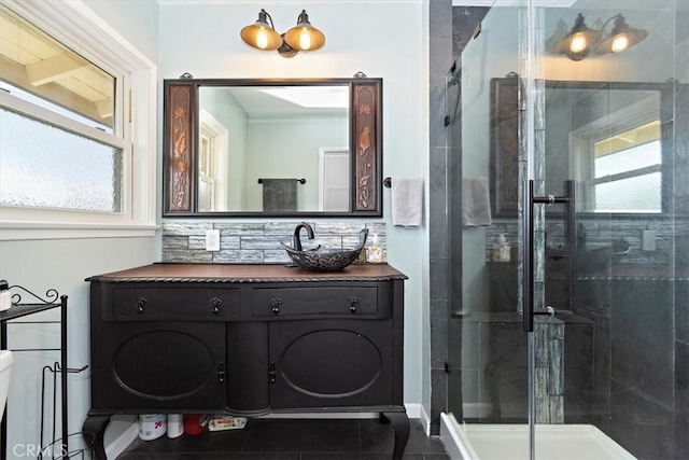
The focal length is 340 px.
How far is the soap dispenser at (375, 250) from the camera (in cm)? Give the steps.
Edge pixels: (375, 233), (375, 262)
Actual span ≈ 16.2 cm
Apparent span = 262 - 233 = 29 px
Distance from the camera = focal length · actual span / apparent span = 340 · 16.2 / 29 = 189.9 cm
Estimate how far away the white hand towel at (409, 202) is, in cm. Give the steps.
Edge pixels: (407, 177), (407, 227)
Actual span ≈ 26.9 cm
Apparent span = 227 - 177 = 50 px
Distance from the camera = focal length · actual span / apparent span = 340 · 26.9 / 50 = 182.9 cm
